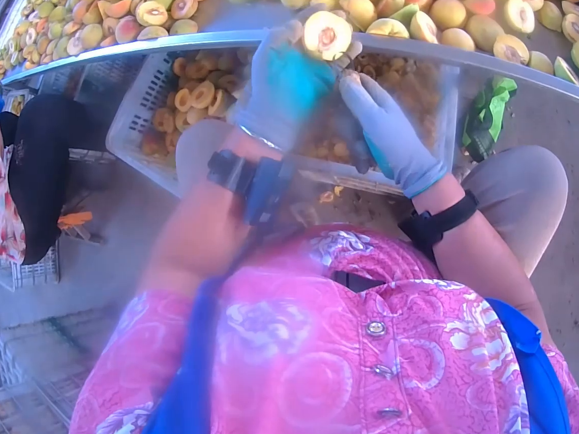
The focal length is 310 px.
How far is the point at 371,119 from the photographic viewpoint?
29.7cm

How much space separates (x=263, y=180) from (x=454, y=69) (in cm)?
45.3

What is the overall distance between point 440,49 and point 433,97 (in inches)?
10.85

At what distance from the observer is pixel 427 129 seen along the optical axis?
58.7 cm

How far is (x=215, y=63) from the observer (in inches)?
28.93

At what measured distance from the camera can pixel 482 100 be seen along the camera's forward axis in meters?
0.489

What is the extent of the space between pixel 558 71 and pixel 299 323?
49.9 centimetres

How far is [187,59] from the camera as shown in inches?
30.83

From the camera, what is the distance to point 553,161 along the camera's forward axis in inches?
10.96

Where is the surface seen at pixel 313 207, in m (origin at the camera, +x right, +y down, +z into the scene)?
(0.060, -0.024, 0.797)

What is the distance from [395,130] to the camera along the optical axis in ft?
0.978

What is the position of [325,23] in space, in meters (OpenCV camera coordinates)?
(0.038, -0.220, 0.305)

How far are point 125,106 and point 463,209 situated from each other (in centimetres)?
79.3

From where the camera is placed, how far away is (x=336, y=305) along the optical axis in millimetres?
228

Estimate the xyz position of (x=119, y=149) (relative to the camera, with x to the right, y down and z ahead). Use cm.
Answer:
(-44.8, -17.3, 71.7)

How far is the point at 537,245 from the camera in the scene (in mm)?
299

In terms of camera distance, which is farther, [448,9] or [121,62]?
[121,62]

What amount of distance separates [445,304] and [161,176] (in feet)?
2.059

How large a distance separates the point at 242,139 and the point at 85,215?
3.428ft
